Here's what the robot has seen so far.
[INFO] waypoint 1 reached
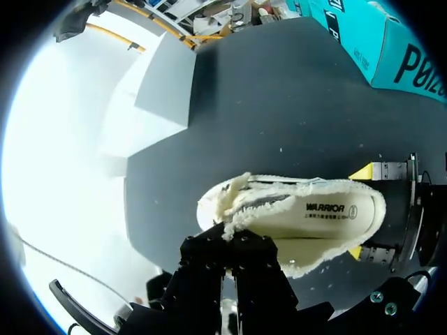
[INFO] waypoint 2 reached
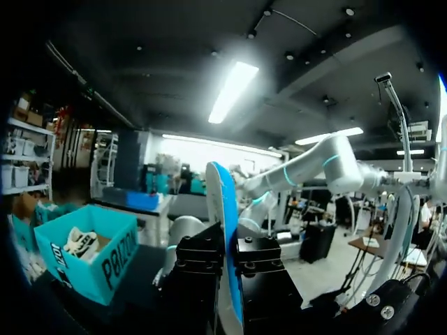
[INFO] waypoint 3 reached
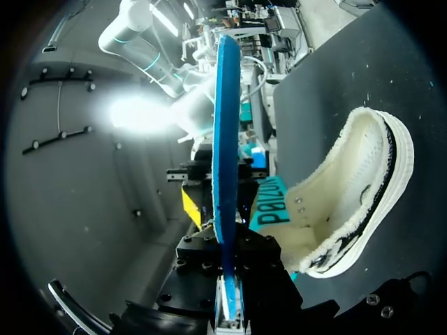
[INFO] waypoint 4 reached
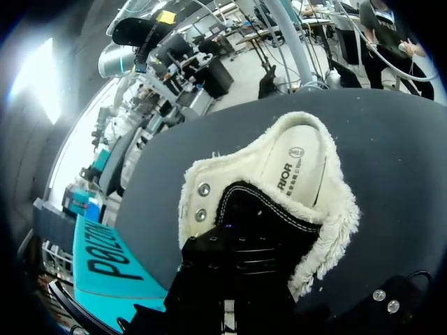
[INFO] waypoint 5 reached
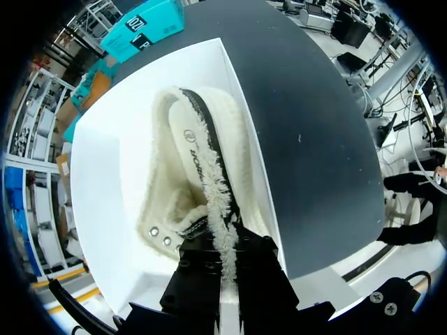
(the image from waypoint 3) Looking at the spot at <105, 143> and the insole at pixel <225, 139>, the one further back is the spot at <105, 143>.
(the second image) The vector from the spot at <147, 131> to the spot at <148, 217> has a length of 189.7 inches.
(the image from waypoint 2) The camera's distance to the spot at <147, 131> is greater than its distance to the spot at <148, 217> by 146.5 inches.
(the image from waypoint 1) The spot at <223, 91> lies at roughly 11.1 inches from the camera.
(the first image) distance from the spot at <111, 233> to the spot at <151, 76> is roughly 56.6 inches
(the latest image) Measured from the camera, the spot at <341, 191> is 8.4 inches away.
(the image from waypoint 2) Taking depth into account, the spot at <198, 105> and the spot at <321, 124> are 140.2 inches apart.
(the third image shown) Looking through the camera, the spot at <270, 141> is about 50.9 inches away.
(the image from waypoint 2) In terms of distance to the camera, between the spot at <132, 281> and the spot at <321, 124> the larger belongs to the spot at <321, 124>.
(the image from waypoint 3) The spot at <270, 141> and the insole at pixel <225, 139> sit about 51.9 inches from each other.
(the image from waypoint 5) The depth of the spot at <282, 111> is 9.6 inches.
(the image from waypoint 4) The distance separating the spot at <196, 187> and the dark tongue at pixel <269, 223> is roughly 2.2 inches.
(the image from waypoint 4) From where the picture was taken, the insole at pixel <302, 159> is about 4.7 inches away.
